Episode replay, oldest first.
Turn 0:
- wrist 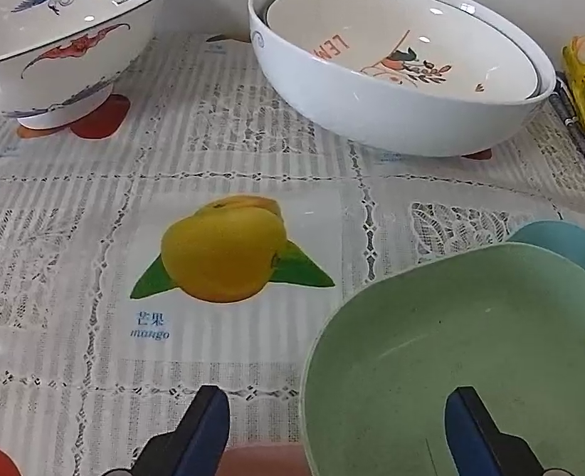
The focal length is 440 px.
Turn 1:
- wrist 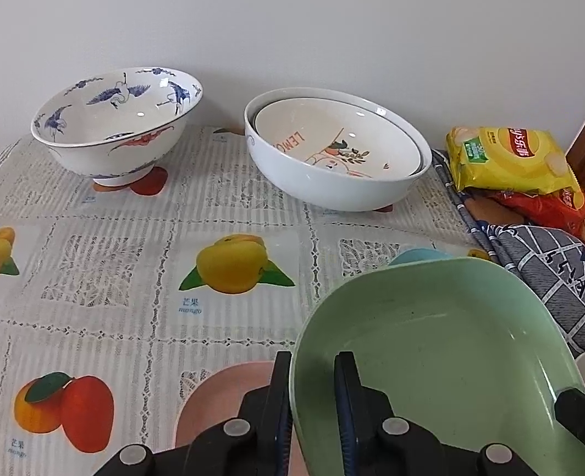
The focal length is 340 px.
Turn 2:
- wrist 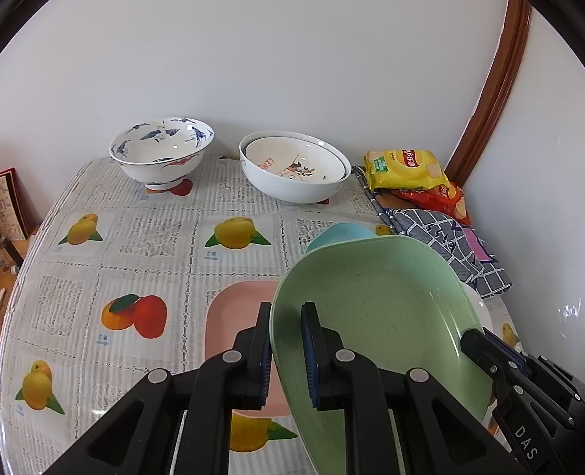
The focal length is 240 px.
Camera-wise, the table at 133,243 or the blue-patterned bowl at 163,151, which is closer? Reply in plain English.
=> Pretty sure it's the table.
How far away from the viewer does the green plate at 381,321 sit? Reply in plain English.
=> About 139 millimetres from the camera.
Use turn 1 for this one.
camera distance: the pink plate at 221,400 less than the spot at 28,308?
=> yes
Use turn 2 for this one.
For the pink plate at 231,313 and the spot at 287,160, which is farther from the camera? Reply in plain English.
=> The spot at 287,160 is deeper.
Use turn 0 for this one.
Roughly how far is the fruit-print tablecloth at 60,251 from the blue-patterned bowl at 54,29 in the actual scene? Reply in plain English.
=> It's about 209 millimetres.
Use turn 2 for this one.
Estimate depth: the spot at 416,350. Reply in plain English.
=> Estimated at 133 millimetres.
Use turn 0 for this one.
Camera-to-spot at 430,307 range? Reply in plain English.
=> I'd say 139 millimetres.
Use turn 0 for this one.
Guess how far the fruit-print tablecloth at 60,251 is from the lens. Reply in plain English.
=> Approximately 194 millimetres.
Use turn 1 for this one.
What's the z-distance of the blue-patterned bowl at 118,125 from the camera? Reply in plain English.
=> About 353 millimetres.
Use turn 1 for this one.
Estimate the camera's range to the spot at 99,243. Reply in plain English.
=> 263 millimetres or so.
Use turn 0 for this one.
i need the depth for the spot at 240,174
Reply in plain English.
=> Maybe 234 millimetres.
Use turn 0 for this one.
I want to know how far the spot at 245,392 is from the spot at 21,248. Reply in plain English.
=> Best guess: 137 millimetres.
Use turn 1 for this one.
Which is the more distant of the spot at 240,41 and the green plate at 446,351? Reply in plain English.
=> The spot at 240,41, I'd say.
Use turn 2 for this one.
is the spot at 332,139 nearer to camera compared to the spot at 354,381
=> no
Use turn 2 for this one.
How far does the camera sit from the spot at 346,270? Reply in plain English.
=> 146 millimetres or so.
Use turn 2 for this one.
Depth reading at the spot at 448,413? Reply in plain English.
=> It's 45 millimetres away.
